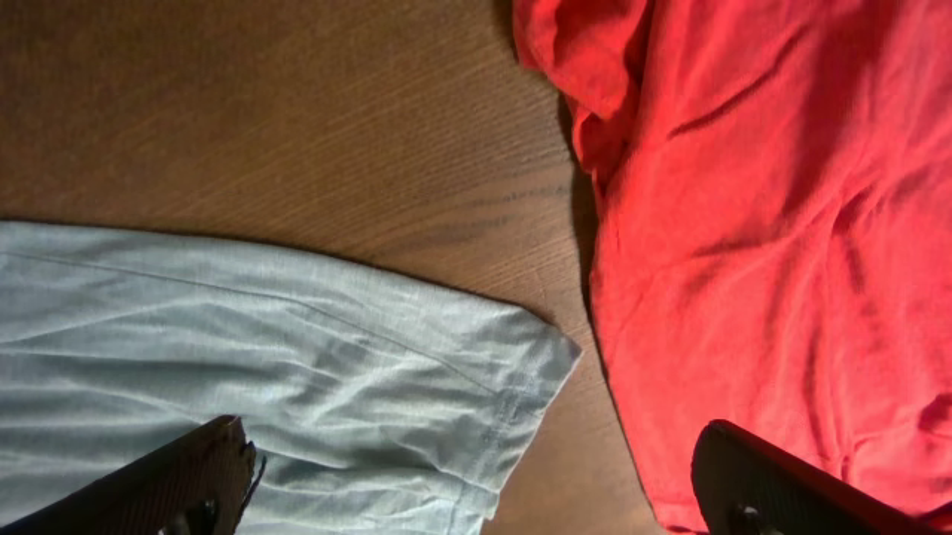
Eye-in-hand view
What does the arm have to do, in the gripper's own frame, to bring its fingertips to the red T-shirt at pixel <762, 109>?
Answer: 4.9 in to the right / 1.8 in up / 5.8 in forward
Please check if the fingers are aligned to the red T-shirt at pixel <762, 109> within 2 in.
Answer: nope
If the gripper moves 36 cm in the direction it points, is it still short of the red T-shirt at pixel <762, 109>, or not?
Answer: nope
